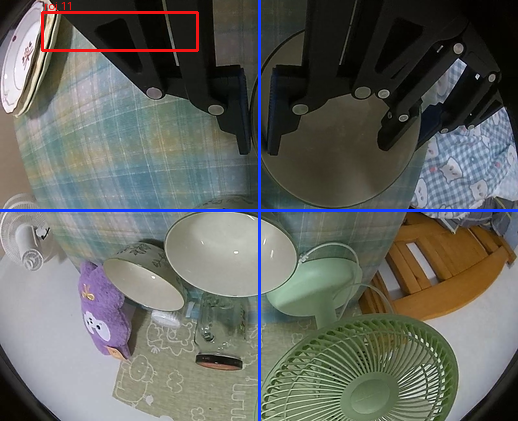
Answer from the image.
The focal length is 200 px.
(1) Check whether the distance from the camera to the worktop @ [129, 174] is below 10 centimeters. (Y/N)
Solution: N
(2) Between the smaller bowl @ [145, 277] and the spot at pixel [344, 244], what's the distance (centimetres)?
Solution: 30.6 centimeters
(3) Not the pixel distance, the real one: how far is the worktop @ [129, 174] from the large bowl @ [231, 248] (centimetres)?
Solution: 15.4 centimeters
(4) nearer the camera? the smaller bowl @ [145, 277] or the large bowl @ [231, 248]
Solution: the large bowl
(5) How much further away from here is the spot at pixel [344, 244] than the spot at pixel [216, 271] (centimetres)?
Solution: 4.6 centimeters
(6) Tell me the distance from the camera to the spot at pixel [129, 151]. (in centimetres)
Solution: 18.8 centimeters
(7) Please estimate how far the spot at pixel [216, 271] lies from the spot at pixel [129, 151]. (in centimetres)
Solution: 17.2 centimeters
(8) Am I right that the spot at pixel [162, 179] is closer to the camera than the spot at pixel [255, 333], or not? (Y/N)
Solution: Y
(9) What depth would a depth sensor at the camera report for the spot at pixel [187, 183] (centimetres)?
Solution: 21.3 centimeters
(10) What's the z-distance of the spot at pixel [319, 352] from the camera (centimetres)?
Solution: 14.8 centimeters
